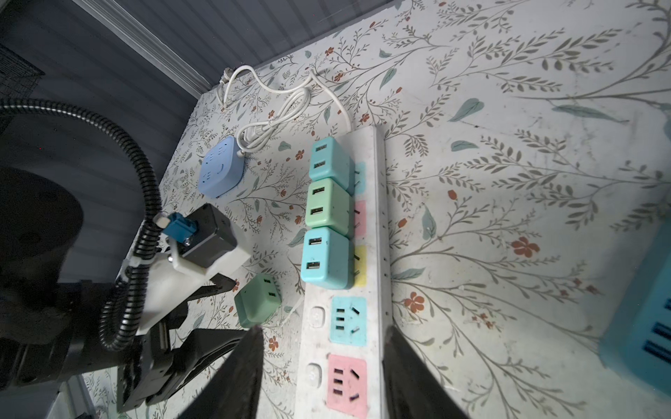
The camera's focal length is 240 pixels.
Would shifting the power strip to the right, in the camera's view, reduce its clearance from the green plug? no
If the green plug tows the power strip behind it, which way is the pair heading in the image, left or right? left
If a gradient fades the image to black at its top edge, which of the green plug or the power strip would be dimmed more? the power strip
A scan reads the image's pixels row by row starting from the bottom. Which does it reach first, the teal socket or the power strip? the teal socket
